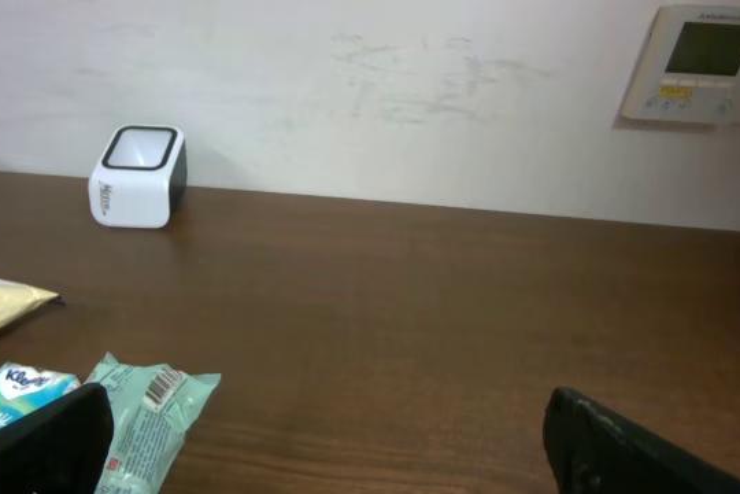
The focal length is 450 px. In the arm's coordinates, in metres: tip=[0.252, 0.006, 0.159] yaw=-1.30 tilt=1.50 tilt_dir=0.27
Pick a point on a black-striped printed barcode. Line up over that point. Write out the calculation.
Black-striped printed barcode: pixel (167, 382)
Where the gripper would land: below the picture
Gap right in the picture ~ -0.091 m
Gap up in the picture ~ 0.129 m
Picture right, in the arm's axes = (cos(yaw), sin(yaw)) = (cos(-1.30), sin(-1.30)) = (0.267, -0.964)
Picture up, in the arm's axes = (-sin(yaw), cos(yaw)) = (0.964, 0.267)
Move = gap right * picture right + gap up * picture up = -0.091 * (0.267, -0.964) + 0.129 * (0.964, 0.267) = (0.100, 0.122) m
Target = tip + move = (0.252, 0.006) + (0.100, 0.122) = (0.352, 0.128) m
Length of the move = sqrt(0.100**2 + 0.122**2) = 0.158 m
Already lined up (within 0.02 m)? 0.158 >= 0.02, so no
